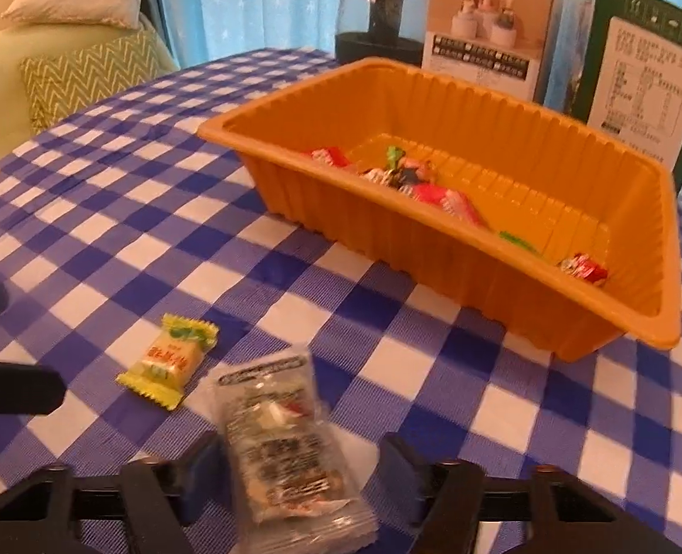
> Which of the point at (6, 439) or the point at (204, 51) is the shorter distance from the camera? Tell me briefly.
Closer: the point at (6, 439)
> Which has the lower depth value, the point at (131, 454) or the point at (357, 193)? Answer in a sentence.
It's the point at (131, 454).
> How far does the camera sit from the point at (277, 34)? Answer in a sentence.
I'd estimate 989 mm.
